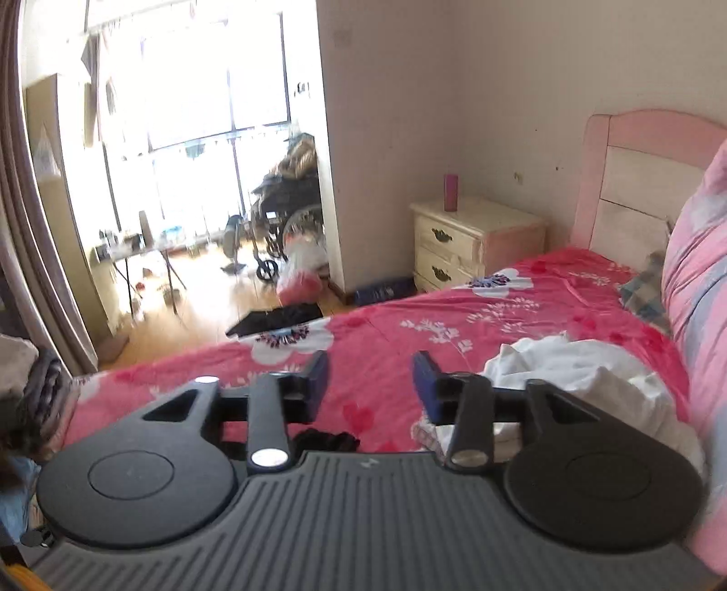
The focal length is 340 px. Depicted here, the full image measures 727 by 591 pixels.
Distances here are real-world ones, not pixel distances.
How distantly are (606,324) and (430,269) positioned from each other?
0.96 m

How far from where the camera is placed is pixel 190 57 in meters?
2.37

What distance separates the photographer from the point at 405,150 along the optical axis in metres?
1.60

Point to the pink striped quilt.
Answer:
(700, 282)

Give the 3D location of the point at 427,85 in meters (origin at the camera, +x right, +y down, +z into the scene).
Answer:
(0.293, -1.057, 1.500)

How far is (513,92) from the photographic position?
1218 millimetres

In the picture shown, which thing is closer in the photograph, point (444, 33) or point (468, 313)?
point (468, 313)

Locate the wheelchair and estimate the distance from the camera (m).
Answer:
[286, 214], 2.061 m

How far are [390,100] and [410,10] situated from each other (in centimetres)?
57.0

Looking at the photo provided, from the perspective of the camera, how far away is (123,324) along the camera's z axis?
190.0 cm

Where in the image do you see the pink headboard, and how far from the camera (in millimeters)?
(636, 173), 754 millimeters

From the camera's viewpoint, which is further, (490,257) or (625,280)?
(490,257)

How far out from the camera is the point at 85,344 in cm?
135.5

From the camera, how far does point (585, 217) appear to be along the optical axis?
3.348 feet

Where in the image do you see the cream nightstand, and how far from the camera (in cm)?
(473, 241), 119.1 cm

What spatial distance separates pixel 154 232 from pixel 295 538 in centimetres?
242.0

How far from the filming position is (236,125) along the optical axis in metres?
2.83

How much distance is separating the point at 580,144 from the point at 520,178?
1.202ft

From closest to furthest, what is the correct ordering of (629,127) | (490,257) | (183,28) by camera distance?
1. (629,127)
2. (490,257)
3. (183,28)

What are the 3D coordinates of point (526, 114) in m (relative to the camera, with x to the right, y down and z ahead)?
(0.667, -0.753, 1.195)

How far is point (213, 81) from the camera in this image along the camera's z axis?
8.434 ft
